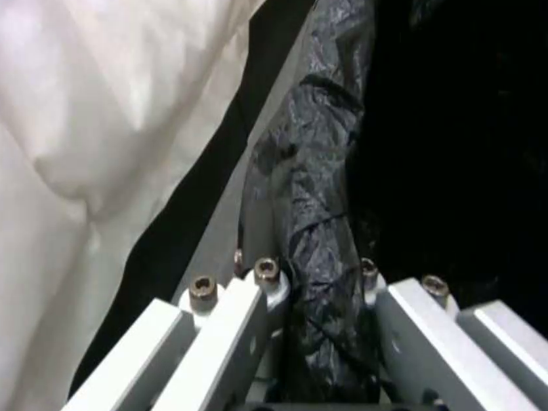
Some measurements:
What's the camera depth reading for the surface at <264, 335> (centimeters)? 8.9
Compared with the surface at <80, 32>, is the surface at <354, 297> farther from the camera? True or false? false
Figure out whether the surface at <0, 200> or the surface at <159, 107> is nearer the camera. surface at <0, 200>
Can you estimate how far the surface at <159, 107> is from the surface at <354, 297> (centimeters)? 17.2
